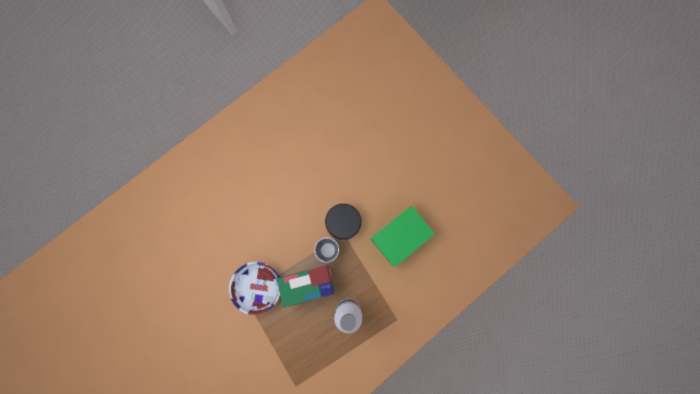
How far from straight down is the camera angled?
9 deg

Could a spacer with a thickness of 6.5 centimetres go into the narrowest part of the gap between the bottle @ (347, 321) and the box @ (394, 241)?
yes

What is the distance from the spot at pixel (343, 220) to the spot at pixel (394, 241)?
12.5 centimetres

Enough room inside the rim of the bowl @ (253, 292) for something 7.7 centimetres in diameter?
yes

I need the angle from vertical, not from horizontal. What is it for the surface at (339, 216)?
90 deg

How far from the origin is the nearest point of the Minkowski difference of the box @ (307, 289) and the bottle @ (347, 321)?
2.7 centimetres

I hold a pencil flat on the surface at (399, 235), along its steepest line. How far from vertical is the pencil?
90 deg

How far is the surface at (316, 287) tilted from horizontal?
0 deg

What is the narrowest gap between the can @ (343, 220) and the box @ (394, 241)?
3.2 centimetres

